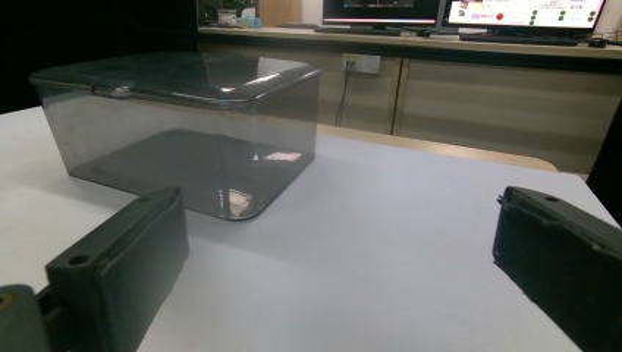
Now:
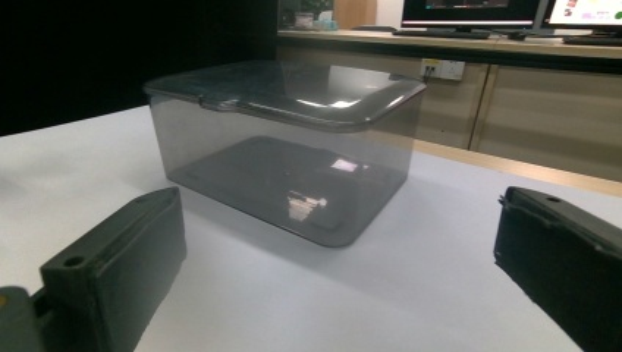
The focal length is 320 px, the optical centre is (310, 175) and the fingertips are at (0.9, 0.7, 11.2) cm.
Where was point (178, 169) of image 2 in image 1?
[82, 165]
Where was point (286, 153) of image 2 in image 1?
[200, 142]
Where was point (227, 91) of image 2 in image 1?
[121, 78]
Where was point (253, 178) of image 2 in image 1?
[159, 165]
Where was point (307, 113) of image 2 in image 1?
[199, 94]
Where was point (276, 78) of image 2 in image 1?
[176, 66]
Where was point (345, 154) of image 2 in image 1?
[245, 135]
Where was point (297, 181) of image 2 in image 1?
[207, 166]
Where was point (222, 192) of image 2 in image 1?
[130, 183]
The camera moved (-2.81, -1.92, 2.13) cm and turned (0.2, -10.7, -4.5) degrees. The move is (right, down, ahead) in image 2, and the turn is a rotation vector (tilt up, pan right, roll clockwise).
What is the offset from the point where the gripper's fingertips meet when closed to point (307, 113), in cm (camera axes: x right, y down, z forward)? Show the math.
In image 1: (199, 94)
Lens distortion: small
With the camera's turn undone = (199, 94) rotated by (-0.2, 10.7, 4.5) degrees = (269, 93)
Disparity in x = 269 - 307 = -38 px
Pixels from centre = 269 - 310 = -41 px
Depth = (focal length · move right - pixels from centre · move ahead) / disparity = (320 · (-2.81) - (-41) · 2.13) / (-38) = (-899.2 - (-87.33)) / (-38) = -811.87 / (-38) = 21.4 cm
Right of the camera = (x - centre x) · depth / focal length = (307 - 310) · 21.4 / 320 = -0.2 cm
Down from the camera = (y - centre y) · depth / focal length = (113 - 175) · 21.4 / 320 = -4.1 cm
From the fingertips = (right, down, depth) - fingertips = (-0.2, -4.1, 21.4) - (0.9, 0.7, 11.2) = (-1.1, -4.8, 10.2) cm
Between the fingers? no
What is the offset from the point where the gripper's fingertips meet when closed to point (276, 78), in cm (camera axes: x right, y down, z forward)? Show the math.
In image 1: (176, 66)
Lens distortion: small
With the camera's turn undone = (176, 66) rotated by (-0.2, 10.7, 4.5) degrees = (250, 66)
Disparity in x = 250 - 276 = -26 px
Pixels from centre = 250 - 310 = -60 px
Depth = (focal length · move right - pixels from centre · move ahead) / disparity = (320 · (-2.81) - (-60) · 2.13) / (-26) = (-899.2 - (-127.8)) / (-26) = -771.4 / (-26) = 29.7 cm
Right of the camera = (x - centre x) · depth / focal length = (276 - 310) · 29.7 / 320 = -3.2 cm
Down from the camera = (y - centre y) · depth / focal length = (78 - 175) · 29.7 / 320 = -9.0 cm
From the fingertips = (right, down, depth) - fingertips = (-3.2, -9.0, 29.7) - (0.9, 0.7, 11.2) = (-4.1, -9.7, 18.5) cm
Between the fingers? no
